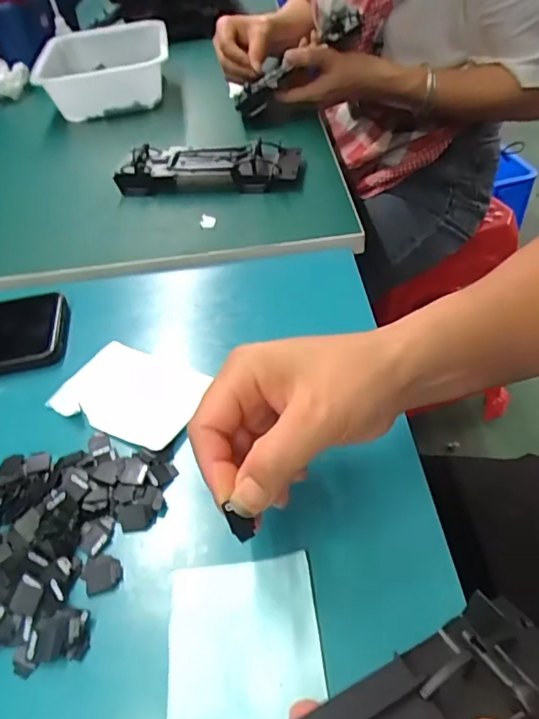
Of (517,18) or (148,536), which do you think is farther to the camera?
(517,18)

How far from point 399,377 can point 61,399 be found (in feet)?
0.778

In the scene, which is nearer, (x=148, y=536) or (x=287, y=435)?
(x=287, y=435)

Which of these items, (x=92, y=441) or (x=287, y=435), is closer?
(x=287, y=435)

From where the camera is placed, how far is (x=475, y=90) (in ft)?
2.094

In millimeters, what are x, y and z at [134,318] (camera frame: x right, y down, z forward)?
(-109, -33, 419)

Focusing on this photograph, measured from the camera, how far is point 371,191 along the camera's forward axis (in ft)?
2.619

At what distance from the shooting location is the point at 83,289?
44.4 centimetres

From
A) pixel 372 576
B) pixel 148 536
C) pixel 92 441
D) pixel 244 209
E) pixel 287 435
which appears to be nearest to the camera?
pixel 287 435

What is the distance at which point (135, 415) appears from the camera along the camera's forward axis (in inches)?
13.66

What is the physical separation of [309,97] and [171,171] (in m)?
0.223

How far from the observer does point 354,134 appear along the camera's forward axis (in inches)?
31.51

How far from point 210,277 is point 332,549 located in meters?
0.264

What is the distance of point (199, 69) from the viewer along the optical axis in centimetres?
84.0

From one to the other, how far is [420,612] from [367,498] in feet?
0.217

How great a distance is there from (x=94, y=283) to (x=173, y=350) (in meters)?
0.118

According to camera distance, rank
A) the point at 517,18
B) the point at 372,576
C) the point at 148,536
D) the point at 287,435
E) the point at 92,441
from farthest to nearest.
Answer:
1. the point at 517,18
2. the point at 92,441
3. the point at 148,536
4. the point at 372,576
5. the point at 287,435

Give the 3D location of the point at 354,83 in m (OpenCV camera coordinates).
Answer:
(0.101, -0.328, 0.618)

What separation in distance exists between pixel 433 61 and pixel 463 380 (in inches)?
20.82

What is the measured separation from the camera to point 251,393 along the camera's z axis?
0.244m

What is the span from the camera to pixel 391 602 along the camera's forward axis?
24.8cm

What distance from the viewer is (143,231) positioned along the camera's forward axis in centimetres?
50.6

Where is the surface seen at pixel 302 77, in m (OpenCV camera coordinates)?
(0.039, -0.335, 0.617)
